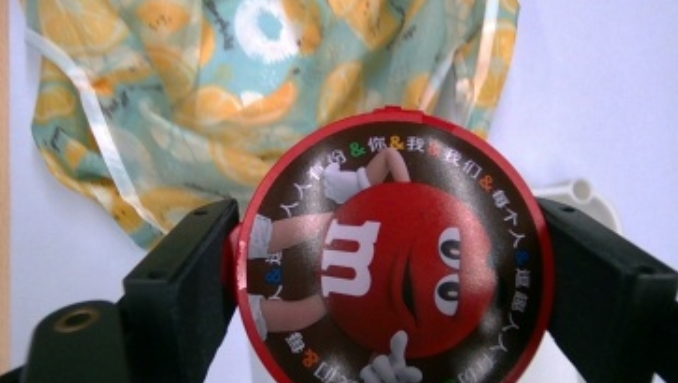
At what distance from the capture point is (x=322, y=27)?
24.5cm

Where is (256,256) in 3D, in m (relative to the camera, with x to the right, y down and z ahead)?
(-0.016, 0.013, 0.081)

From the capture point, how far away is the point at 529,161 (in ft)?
0.909

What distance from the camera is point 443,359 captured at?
0.262 ft

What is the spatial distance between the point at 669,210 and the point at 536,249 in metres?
0.293

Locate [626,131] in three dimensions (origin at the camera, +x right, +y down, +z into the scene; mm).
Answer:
(213, -44, 295)

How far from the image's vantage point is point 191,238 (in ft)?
0.258

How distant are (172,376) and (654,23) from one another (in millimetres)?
405

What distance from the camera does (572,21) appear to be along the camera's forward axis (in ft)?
0.985

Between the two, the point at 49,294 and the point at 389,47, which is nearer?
the point at 49,294

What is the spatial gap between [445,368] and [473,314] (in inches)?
0.47

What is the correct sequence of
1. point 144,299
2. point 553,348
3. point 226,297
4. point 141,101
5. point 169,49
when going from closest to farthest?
point 144,299, point 226,297, point 141,101, point 169,49, point 553,348

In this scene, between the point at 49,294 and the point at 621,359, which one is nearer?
the point at 621,359

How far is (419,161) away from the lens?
0.082m

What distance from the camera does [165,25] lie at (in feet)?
0.771

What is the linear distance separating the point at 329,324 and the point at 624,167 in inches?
11.82

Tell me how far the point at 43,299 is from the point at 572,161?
337 mm

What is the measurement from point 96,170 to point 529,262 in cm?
19.9

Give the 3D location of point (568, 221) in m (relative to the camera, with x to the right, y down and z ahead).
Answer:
(0.047, 0.006, 0.081)

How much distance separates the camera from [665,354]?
0.066 m

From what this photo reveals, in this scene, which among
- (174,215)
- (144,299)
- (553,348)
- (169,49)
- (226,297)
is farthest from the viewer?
(553,348)

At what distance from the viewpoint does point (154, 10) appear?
234mm

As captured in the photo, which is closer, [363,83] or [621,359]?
[621,359]
